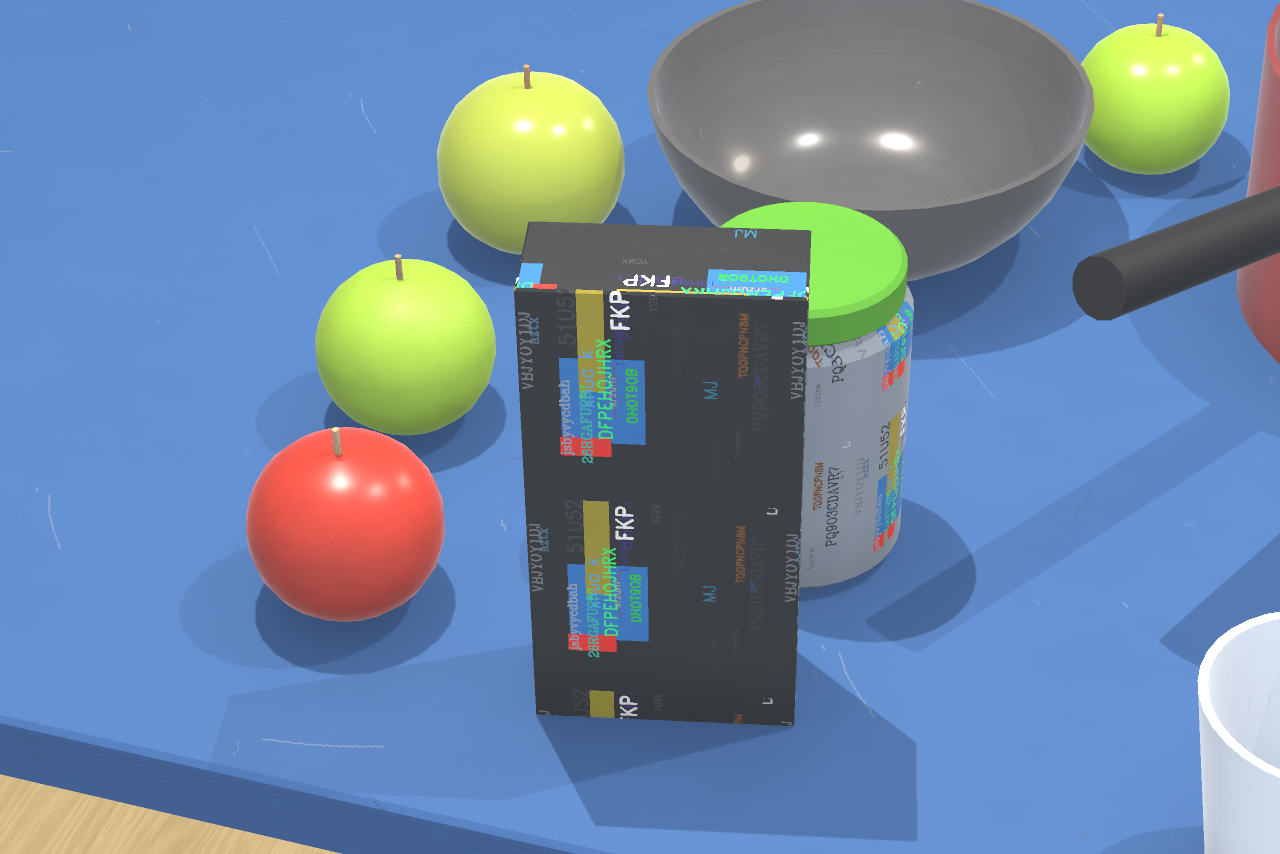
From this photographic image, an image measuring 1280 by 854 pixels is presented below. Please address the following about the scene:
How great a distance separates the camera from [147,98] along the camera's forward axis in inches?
47.30

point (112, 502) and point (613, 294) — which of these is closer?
point (613, 294)

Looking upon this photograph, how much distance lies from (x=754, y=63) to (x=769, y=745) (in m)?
0.386

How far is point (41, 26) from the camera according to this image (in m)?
1.259

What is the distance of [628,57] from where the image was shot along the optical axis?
4.023ft

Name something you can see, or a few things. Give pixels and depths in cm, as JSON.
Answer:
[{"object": "box", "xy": [663, 467], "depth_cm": 79.7}]

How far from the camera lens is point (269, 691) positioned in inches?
34.61

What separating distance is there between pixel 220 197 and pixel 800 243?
0.427 m

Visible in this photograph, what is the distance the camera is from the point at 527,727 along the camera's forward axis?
86.3 cm

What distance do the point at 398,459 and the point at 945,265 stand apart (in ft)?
0.870

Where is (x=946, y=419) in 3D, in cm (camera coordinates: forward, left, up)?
(99.6, -12.0, 0.3)

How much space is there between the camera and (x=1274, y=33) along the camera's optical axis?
100.2 cm

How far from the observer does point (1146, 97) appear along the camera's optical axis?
109.4 centimetres

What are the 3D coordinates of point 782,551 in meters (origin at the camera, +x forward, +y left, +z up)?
(0.814, -0.046, -0.040)

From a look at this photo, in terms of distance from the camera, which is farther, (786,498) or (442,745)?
(442,745)

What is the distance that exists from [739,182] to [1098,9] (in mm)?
332

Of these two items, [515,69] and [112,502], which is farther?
[515,69]

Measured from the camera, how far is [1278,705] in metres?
0.799
